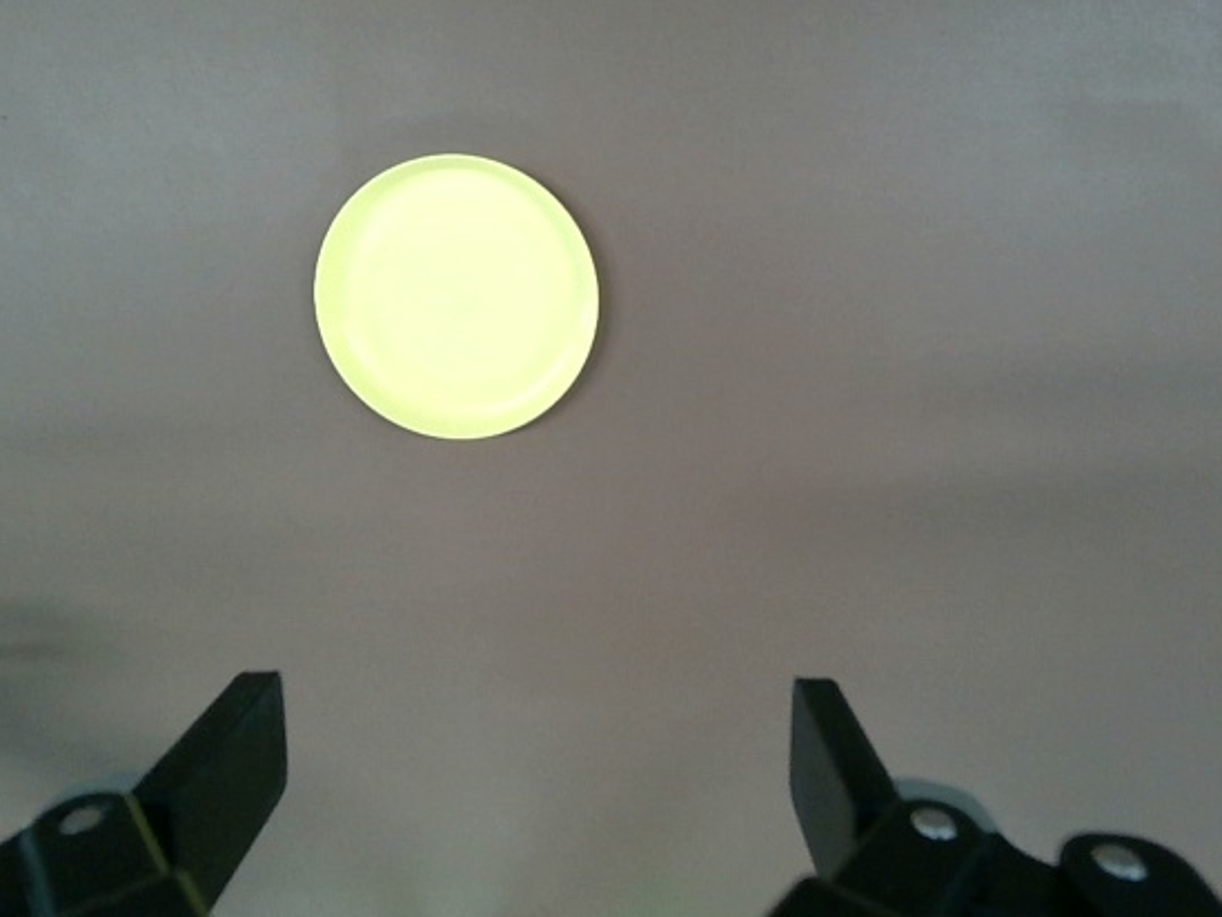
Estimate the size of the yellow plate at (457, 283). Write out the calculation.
Physical size ~ 18.5 cm
Edge pixels: (355, 194), (558, 397)
Size in pixels = sqrt((558 - 355)**2 + (397 - 194)**2) = 287 px
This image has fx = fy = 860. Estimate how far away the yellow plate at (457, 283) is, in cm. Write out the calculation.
Distance from the camera = focal length * physical size / size in pixels = 860 * 18.5 / 287 = 55.4 cm
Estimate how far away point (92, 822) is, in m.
0.104
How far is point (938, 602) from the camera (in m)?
0.610
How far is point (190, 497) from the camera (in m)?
0.611
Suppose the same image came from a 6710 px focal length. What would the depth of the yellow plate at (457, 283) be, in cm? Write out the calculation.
Distance from the camera = focal length * physical size / size in pixels = 6710 * 18.5 / 287 = 432.5 cm
